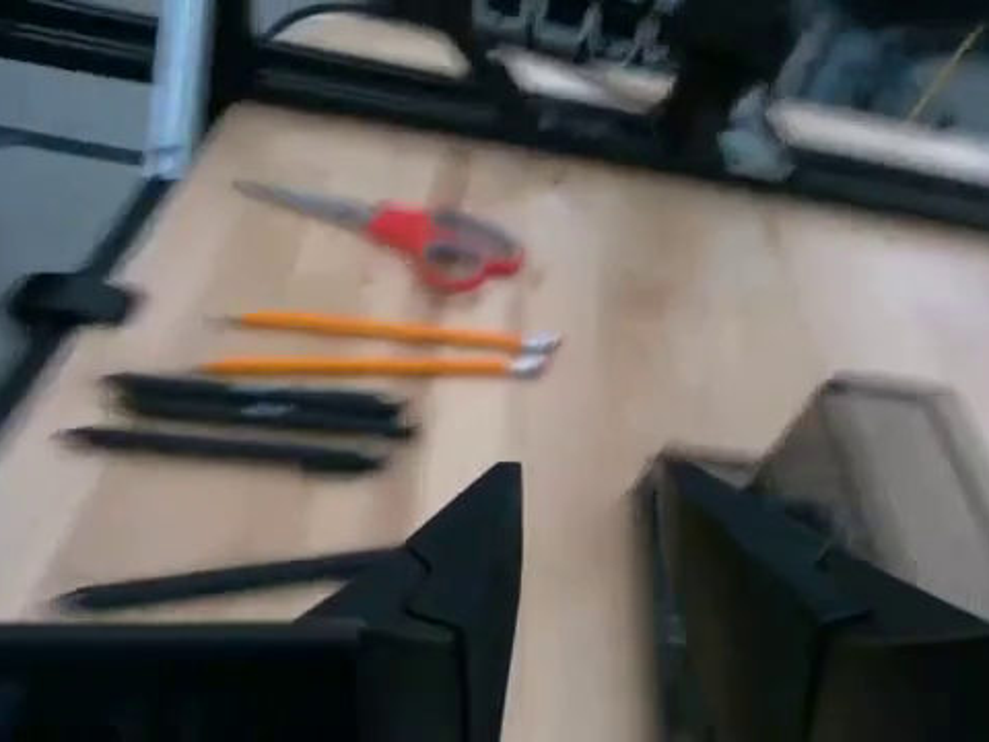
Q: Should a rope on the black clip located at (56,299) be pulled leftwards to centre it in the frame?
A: No.
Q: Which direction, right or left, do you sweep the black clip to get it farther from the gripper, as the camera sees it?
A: Left.
